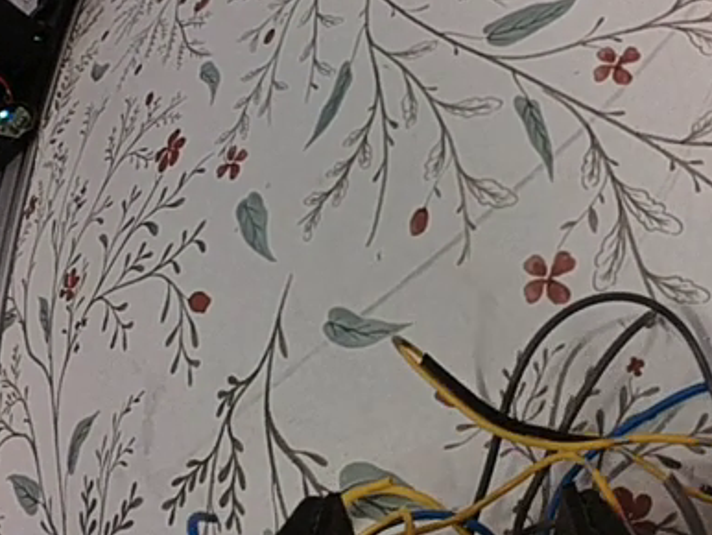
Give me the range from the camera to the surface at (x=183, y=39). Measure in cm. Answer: About 29.8 cm from the camera.
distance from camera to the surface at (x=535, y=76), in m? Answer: It's 0.166 m away.
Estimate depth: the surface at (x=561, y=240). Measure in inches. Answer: 5.7 in from the camera.
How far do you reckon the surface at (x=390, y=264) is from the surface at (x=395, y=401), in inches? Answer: I'd say 1.5 in.
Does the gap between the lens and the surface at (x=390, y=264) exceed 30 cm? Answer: No.
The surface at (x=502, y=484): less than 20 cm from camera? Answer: Yes.
